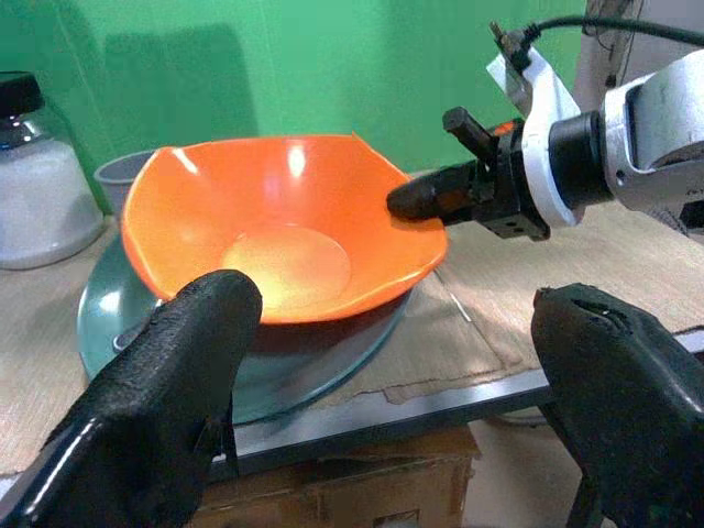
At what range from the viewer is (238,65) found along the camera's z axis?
1.489ft

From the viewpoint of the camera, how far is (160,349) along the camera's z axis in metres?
0.065

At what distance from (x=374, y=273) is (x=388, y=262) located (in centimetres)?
1.2

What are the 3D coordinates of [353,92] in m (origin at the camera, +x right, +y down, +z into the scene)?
(-0.002, -0.188, 0.490)

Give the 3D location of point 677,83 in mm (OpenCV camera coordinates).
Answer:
(128, -73, 178)

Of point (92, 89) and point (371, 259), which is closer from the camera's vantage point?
point (371, 259)

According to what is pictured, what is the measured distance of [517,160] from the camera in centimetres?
22.8

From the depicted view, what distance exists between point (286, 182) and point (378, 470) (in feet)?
0.948

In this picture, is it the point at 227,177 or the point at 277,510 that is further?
the point at 277,510

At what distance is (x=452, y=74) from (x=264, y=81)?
0.207m

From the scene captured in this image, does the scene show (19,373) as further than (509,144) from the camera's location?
Yes

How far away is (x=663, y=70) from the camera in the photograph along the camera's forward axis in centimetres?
18.4

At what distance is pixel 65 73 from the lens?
0.425 metres

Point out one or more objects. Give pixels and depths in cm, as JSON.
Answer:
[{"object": "plate", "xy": [320, 364], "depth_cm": 26.9}, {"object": "bowl", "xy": [276, 220], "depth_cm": 35.4}]

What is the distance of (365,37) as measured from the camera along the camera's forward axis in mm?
463

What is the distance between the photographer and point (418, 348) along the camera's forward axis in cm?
29.4

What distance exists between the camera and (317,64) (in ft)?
1.536

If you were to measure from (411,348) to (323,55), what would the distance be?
0.329m
